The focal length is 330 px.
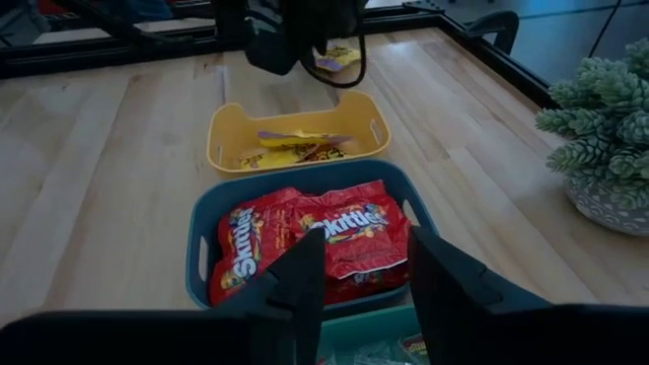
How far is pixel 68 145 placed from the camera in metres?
0.38

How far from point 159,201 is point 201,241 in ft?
0.40

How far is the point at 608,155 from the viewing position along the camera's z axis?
0.23 meters

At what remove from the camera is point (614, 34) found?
8.644ft

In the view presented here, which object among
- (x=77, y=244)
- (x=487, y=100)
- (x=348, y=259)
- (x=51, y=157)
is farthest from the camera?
(x=487, y=100)

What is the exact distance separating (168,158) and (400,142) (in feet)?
0.83

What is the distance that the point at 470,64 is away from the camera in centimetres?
49.6

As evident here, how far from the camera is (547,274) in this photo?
0.825 ft

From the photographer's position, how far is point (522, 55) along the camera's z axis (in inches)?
97.10

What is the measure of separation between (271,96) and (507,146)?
11.54 inches

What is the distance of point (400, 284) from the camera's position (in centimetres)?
21.1

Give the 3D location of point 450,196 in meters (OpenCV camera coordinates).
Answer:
(0.116, 0.011, 0.310)

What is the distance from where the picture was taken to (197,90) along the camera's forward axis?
45.7 centimetres

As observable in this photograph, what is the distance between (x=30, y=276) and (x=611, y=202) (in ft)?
1.47

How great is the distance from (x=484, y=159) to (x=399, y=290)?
0.675 ft

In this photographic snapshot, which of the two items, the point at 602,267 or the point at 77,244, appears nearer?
the point at 602,267

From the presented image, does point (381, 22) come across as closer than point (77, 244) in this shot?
No

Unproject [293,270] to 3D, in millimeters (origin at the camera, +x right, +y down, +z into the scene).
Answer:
(-8, 19, 75)

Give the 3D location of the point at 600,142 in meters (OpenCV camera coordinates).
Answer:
(0.190, -0.030, 0.228)

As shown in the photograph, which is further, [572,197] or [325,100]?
[325,100]

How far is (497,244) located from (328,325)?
165mm

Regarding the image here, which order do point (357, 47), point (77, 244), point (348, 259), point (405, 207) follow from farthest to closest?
1. point (357, 47)
2. point (77, 244)
3. point (405, 207)
4. point (348, 259)

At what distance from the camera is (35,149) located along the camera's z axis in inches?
14.63
